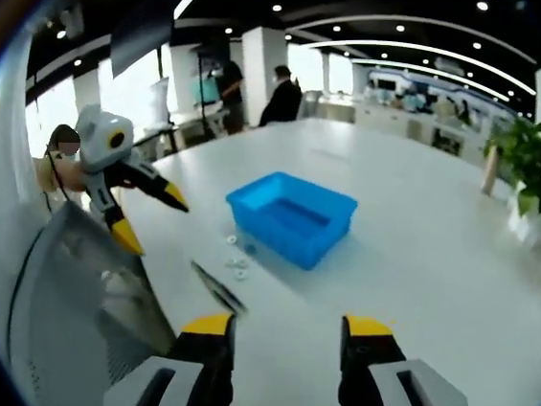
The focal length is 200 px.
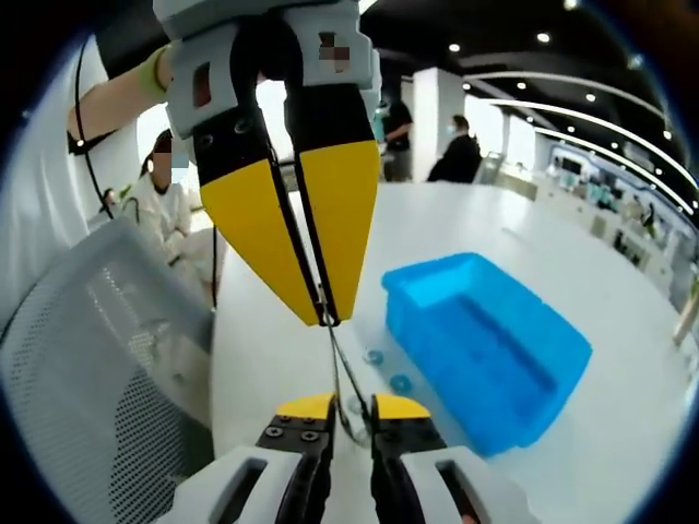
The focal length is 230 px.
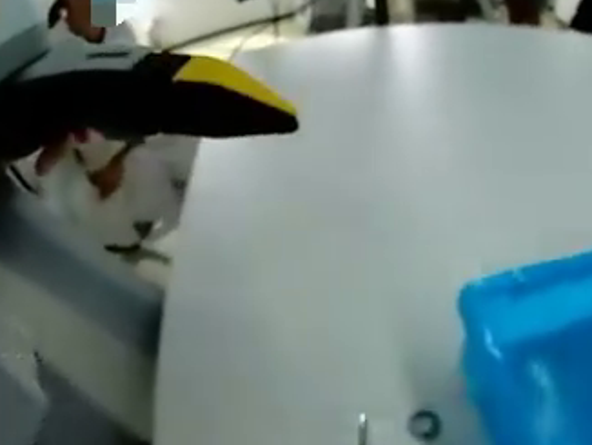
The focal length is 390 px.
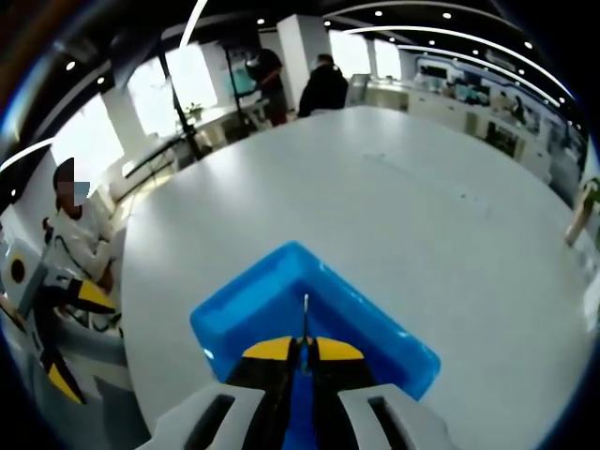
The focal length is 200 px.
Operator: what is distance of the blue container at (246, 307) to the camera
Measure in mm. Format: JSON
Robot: {"value_mm": 185}
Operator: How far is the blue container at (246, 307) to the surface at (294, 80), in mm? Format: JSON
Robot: {"value_mm": 4172}
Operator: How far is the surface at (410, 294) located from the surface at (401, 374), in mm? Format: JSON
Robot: {"value_mm": 87}
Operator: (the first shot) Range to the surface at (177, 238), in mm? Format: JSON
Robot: {"value_mm": 320}
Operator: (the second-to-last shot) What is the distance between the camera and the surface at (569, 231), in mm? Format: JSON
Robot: {"value_mm": 219}
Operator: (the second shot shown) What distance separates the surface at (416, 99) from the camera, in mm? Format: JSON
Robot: {"value_mm": 3040}
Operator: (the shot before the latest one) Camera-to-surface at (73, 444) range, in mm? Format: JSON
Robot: {"value_mm": 167}
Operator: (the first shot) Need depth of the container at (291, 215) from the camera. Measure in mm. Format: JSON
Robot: {"value_mm": 345}
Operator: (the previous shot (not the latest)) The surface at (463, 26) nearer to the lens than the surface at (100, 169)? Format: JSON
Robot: {"value": true}
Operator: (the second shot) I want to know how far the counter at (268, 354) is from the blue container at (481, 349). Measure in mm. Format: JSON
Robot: {"value_mm": 194}
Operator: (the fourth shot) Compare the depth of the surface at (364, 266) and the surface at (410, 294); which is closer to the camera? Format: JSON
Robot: {"value": "surface at (410, 294)"}
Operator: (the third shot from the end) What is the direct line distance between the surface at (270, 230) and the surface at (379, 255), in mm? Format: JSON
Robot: {"value_mm": 285}
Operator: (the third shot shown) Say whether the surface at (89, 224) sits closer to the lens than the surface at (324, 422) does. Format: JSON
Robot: {"value": false}
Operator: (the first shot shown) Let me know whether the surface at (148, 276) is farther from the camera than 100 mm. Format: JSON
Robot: {"value": true}
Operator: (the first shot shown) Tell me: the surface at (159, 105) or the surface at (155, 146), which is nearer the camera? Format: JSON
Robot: {"value": "surface at (159, 105)"}
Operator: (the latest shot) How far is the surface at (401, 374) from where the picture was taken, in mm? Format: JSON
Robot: {"value_mm": 129}
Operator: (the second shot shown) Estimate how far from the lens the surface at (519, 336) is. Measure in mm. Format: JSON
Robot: {"value_mm": 180}
